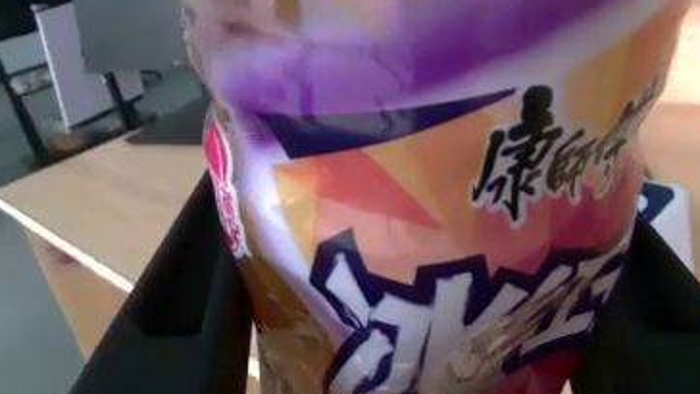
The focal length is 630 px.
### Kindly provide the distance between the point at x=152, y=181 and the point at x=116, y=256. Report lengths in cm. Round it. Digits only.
23

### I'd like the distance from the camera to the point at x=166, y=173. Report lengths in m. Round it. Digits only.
0.91

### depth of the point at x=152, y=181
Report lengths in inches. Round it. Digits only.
35

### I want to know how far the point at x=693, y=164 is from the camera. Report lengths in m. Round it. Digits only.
0.55

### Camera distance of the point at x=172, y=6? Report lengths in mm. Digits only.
1014

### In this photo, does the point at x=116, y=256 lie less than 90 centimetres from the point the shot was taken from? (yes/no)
Yes.

